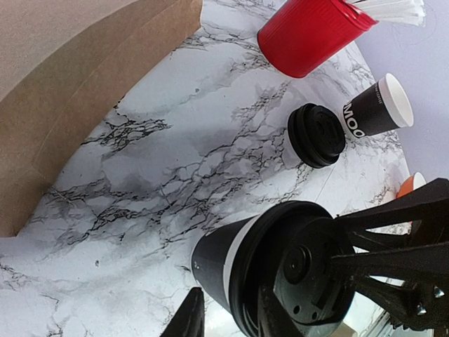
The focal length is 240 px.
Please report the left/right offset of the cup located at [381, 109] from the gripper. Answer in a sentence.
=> The left-right offset of the cup located at [381, 109] with respect to the end effector is 21.9cm right.
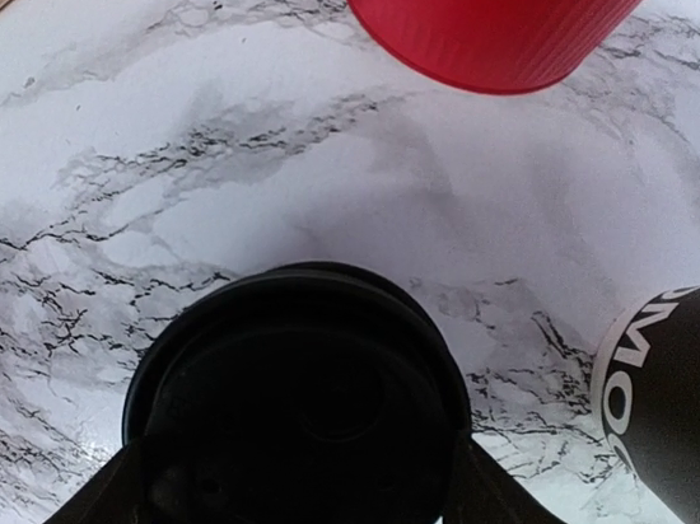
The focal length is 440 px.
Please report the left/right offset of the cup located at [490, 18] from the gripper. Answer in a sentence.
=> The left-right offset of the cup located at [490, 18] with respect to the end effector is 5.0cm right.
